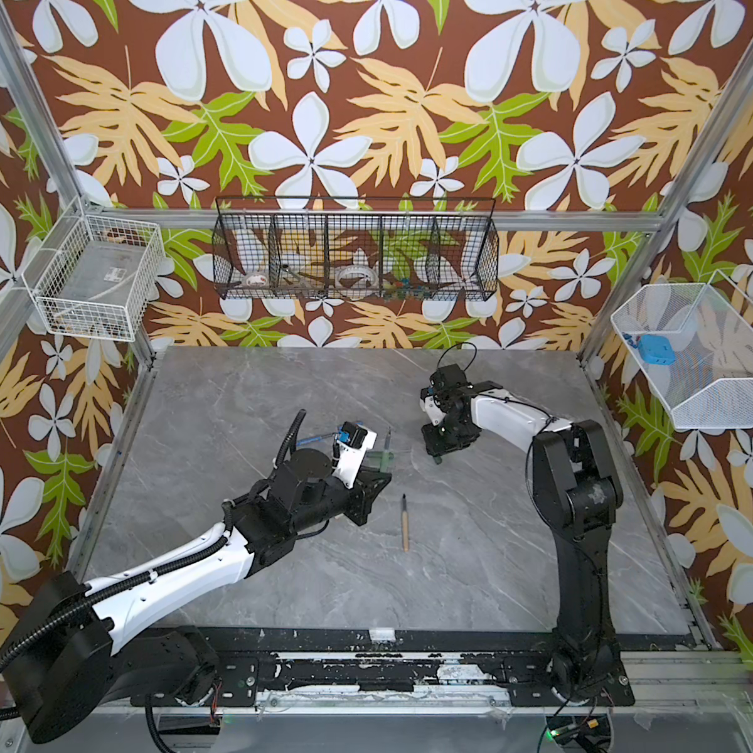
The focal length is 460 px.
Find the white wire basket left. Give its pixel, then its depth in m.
(95, 277), 0.874 m
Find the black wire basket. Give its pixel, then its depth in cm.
(275, 247), 98.6 cm
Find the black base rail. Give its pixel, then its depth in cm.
(263, 667), 77.4 cm
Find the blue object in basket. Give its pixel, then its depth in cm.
(657, 349), 87.2 cm
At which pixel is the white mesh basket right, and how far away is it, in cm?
(716, 360), 82.4 cm
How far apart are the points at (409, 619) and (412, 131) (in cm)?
87.7
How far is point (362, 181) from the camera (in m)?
0.90
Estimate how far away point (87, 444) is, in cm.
100.4
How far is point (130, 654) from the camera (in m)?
0.53
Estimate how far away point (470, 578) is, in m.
0.86
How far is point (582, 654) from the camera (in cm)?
64.4
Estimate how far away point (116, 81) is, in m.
0.78
